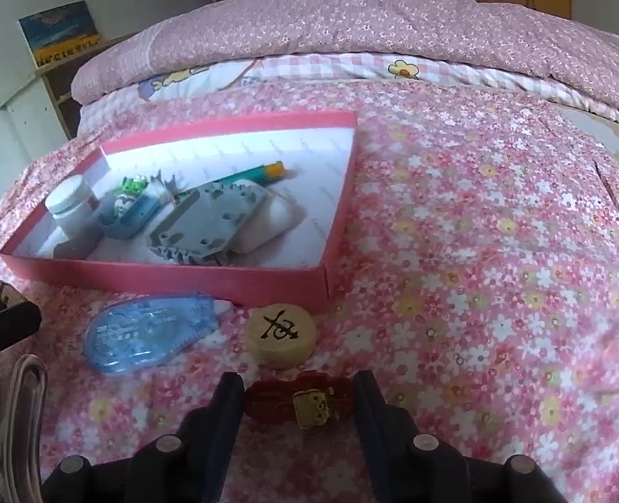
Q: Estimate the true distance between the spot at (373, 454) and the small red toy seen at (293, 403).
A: about 3.7 centimetres
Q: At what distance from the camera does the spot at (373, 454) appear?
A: about 7.7 centimetres
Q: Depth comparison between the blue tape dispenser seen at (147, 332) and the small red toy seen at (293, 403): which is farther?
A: the blue tape dispenser
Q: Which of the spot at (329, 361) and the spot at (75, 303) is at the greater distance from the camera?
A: the spot at (75, 303)
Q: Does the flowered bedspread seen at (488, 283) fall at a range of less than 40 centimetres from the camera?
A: yes
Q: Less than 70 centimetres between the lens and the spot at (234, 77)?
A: yes
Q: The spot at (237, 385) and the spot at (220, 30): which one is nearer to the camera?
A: the spot at (237, 385)
